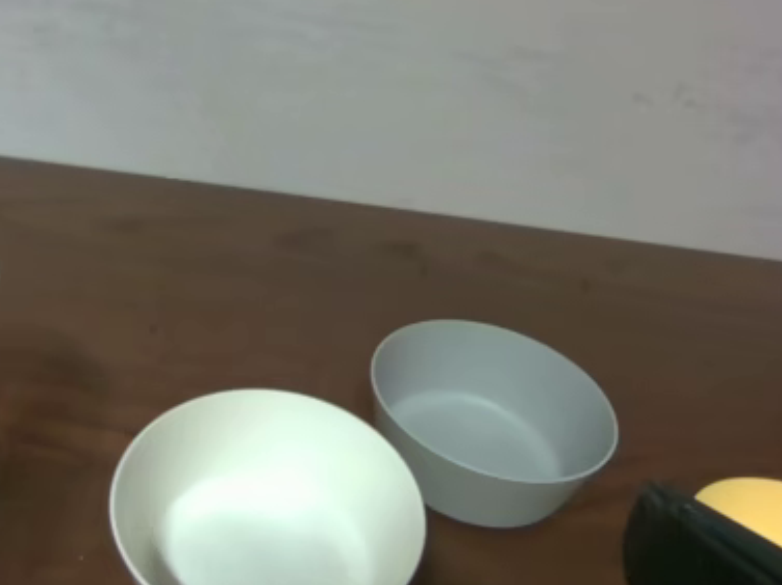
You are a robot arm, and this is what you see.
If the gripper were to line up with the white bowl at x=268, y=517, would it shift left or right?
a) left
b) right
a)
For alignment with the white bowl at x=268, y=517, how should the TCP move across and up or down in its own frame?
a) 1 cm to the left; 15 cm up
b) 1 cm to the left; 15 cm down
b)
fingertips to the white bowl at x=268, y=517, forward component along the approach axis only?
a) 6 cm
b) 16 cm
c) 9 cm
b)
